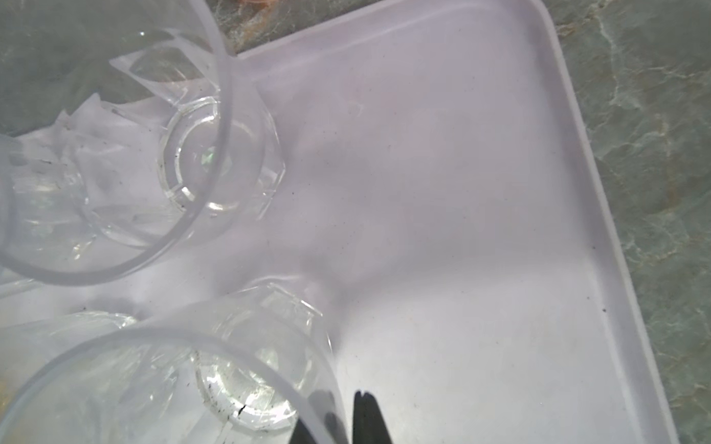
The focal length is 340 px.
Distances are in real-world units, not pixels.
Point (430,15) lies at a distance from point (277,98) of about 82 millimetres.
Looking through the camera, point (557,47) is about 151 millimetres away.
Point (595,157) has a depth from the camera of 166 millimetres.
distance from point (557,47) to point (292,9) is roughly 124 millimetres
The straight-line distance between point (595,157) and point (651,192) is 29 millimetres.
The camera's distance to point (277,98) comes out to 169 millimetres.
In camera coordinates, point (292,9) has a depth of 172 millimetres.
